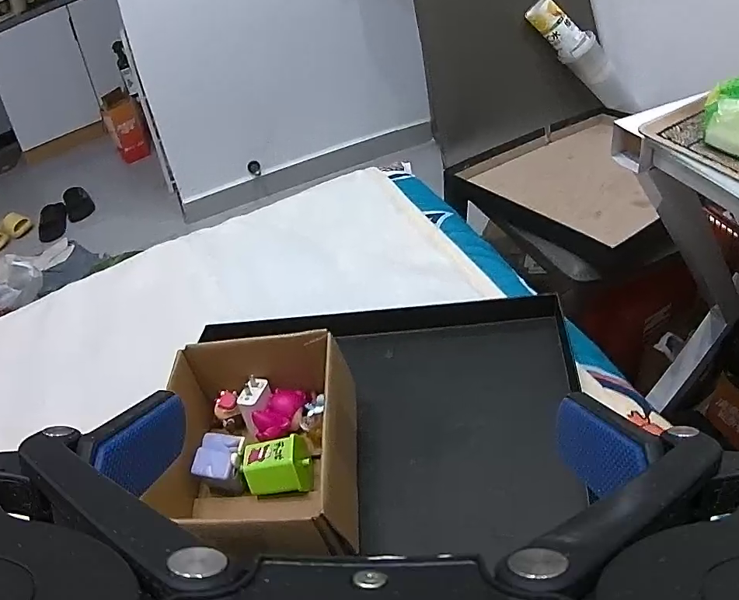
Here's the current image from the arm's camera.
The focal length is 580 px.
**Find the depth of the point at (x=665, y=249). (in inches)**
28.8 in

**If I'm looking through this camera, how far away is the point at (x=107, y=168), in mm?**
2333 mm

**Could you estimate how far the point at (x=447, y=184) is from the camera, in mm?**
916 mm

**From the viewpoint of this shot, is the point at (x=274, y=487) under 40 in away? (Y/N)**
Y

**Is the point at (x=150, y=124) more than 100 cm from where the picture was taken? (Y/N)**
Y

